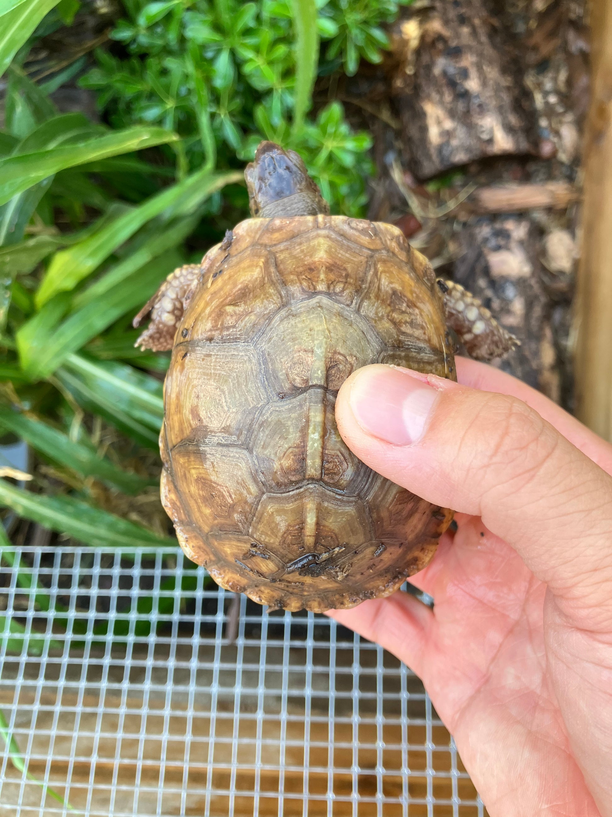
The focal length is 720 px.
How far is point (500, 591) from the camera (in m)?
0.25
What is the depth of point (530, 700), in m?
0.23
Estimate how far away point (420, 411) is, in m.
0.19
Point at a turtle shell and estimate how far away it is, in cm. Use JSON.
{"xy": [284, 414], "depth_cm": 19.6}
